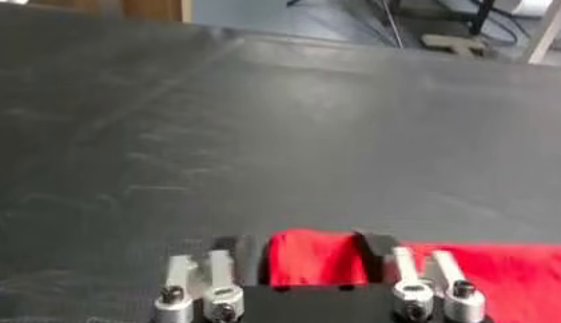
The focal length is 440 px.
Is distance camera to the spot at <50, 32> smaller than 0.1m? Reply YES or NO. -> NO.
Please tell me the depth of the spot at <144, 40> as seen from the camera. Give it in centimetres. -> Approximately 33.9cm.
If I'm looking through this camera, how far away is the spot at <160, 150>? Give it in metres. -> Approximately 0.262m.
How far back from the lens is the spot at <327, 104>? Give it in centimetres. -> Approximately 31.8cm.
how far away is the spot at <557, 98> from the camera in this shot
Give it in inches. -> Approximately 14.7in.
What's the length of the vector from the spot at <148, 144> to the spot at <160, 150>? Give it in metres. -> Approximately 0.009m.
